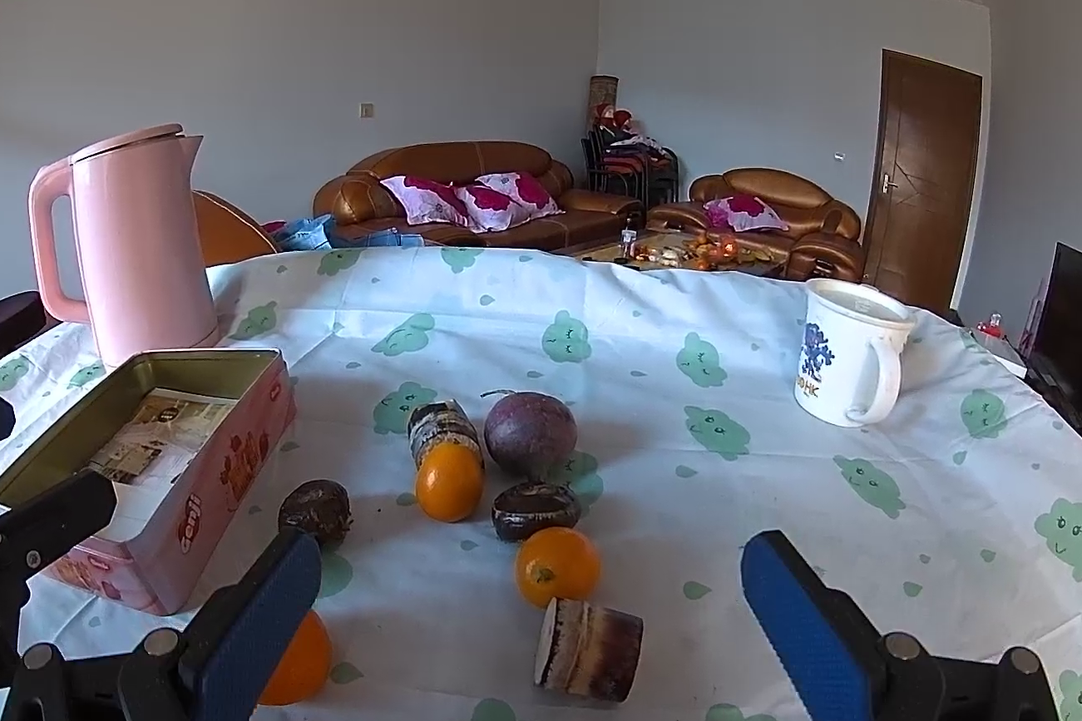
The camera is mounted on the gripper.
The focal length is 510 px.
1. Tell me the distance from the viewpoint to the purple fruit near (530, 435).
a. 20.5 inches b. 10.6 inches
b
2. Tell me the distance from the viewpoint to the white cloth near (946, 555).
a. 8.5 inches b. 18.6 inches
a
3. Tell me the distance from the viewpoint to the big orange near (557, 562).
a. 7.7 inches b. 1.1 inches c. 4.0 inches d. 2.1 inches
a
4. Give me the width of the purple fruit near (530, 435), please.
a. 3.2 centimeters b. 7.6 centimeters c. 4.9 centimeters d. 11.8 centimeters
c
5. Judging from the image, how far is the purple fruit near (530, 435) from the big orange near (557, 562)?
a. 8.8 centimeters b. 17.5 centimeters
a
